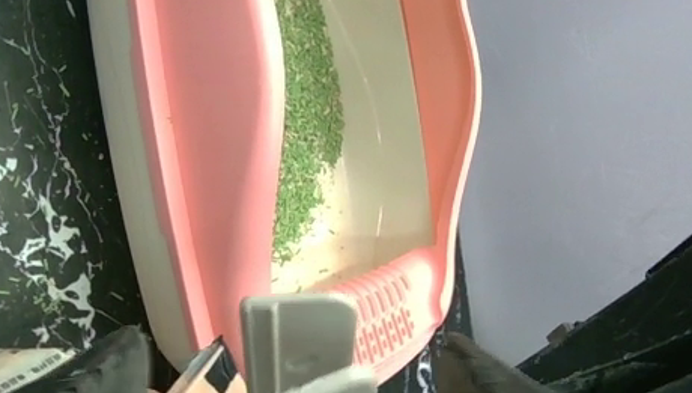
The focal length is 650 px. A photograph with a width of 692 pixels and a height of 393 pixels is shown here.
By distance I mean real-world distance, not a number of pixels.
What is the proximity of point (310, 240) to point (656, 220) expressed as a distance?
369 mm

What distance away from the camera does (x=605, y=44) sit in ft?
2.270

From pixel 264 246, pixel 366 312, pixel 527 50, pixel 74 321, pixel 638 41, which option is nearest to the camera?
pixel 264 246

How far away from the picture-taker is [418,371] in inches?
26.34

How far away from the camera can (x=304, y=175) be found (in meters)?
0.548

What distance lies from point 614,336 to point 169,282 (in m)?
0.261

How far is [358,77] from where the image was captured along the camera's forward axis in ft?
1.916

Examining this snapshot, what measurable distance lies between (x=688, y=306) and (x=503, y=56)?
631 mm

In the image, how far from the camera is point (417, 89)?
55.4 centimetres

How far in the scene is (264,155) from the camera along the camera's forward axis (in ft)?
1.070

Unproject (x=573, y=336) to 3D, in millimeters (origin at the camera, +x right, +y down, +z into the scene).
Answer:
(55, 34, 160)

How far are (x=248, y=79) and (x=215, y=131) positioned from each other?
0.105 feet

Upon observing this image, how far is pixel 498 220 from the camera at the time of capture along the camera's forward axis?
2.552ft

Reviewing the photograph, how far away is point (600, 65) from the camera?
2.285 ft

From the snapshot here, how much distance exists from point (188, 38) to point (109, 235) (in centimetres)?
13.8

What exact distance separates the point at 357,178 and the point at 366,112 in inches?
2.30

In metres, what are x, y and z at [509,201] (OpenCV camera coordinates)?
(0.186, 0.007, 0.767)

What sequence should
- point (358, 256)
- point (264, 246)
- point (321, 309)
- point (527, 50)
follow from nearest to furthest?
point (321, 309) < point (264, 246) < point (358, 256) < point (527, 50)

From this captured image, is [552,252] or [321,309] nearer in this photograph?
[321,309]

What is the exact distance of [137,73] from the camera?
0.339 metres

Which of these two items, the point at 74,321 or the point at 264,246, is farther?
the point at 74,321

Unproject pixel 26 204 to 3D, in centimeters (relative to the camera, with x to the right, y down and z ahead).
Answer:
(-18.1, 0.4, 35.7)

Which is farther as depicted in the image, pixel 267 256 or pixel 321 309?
pixel 267 256
